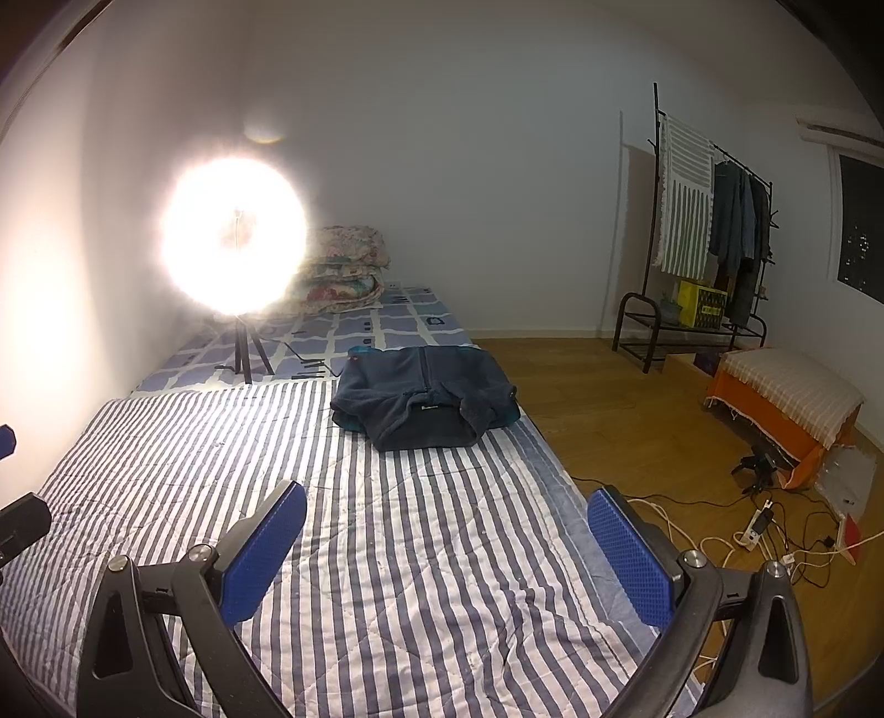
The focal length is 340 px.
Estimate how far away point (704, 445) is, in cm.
103.5
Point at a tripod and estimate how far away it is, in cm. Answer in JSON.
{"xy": [235, 243], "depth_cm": 60.3}
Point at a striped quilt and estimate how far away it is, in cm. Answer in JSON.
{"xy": [387, 525], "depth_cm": 37.1}
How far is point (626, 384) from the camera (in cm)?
149.0
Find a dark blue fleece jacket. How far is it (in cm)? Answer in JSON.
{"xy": [429, 401], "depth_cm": 52.3}
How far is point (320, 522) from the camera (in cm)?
36.5
